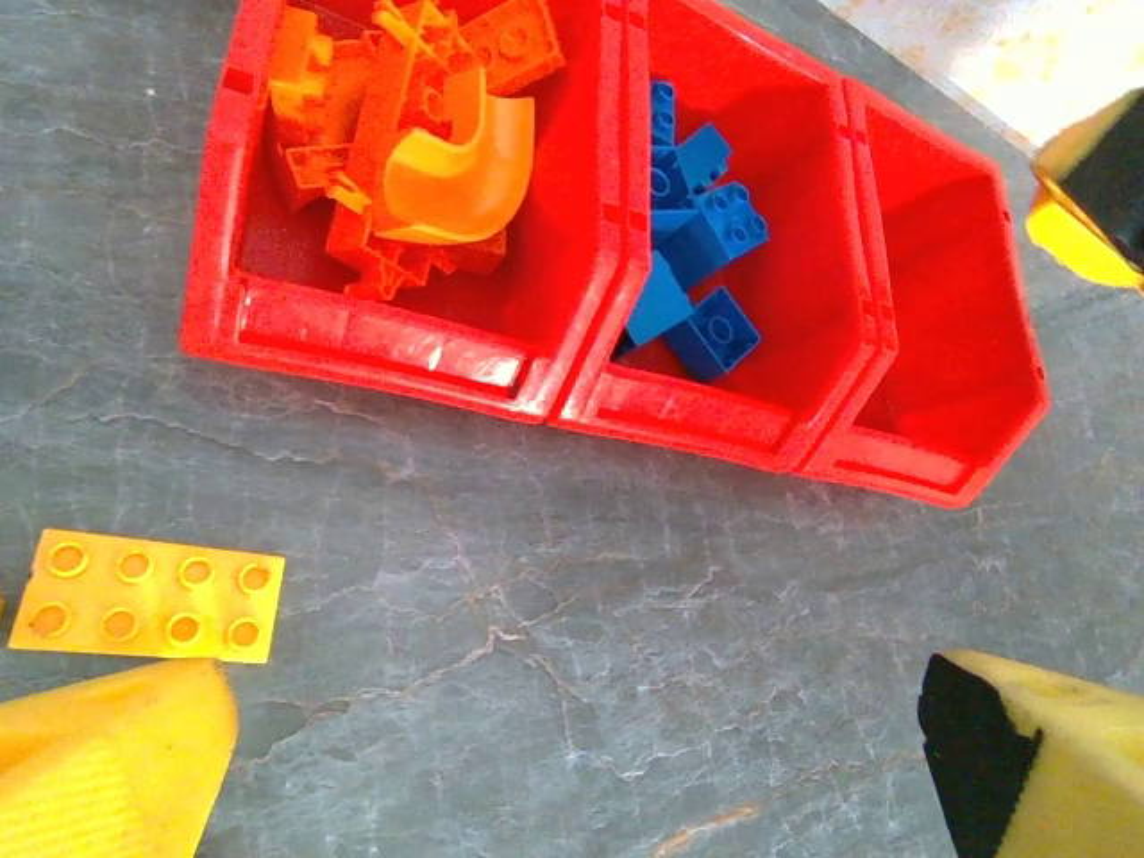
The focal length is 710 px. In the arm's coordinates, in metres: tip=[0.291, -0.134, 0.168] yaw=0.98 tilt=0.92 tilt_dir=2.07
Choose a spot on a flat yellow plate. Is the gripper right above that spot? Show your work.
Flat yellow plate: at (149, 599)
Going straight down, the gripper lands at: (320, 680)
Offset right in the picture ≈ -0.052 m
Offset up in the picture ≈ 0.022 m
Picture right, in the arm's axes = (cos(yaw), sin(yaw)) = (cos(0.98), sin(0.98)) = (0.557, 0.830)
Picture up, in the arm's axes = (-sin(yaw), cos(yaw)) = (-0.830, 0.557)
Move = offset right * picture right + offset up * picture up = -0.052 * (0.557, 0.830) + 0.022 * (-0.830, 0.557) = (-0.047, -0.031) m
Goal = tip + move = (0.291, -0.134) + (-0.047, -0.031) = (0.244, -0.165) m
Length of the move = sqrt((-0.047)^2 + (-0.031)^2) = 0.056 m
Lined up (within 0.02 m)? 0.056 >= 0.02, so no
